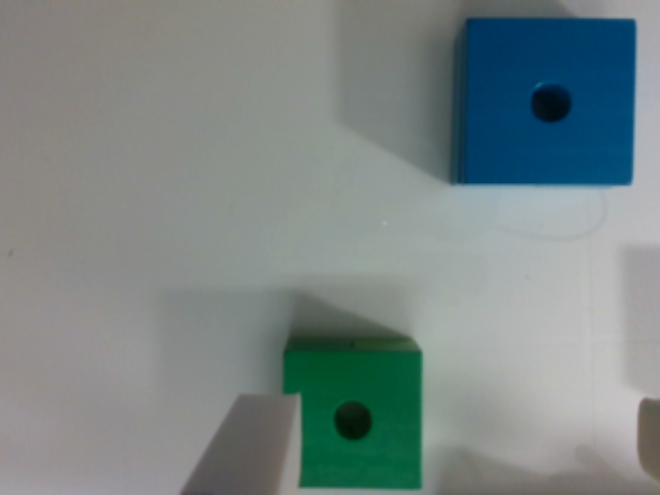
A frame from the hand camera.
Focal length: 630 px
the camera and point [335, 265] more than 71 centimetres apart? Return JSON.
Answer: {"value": false}
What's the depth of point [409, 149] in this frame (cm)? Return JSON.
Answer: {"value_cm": 29.3}
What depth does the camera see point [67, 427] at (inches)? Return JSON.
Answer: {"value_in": 11.8}
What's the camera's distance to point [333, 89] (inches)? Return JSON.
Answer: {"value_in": 11.5}
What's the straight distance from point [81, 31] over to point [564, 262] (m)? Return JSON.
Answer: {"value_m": 0.246}
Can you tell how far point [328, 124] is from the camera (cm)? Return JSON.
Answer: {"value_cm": 29.3}
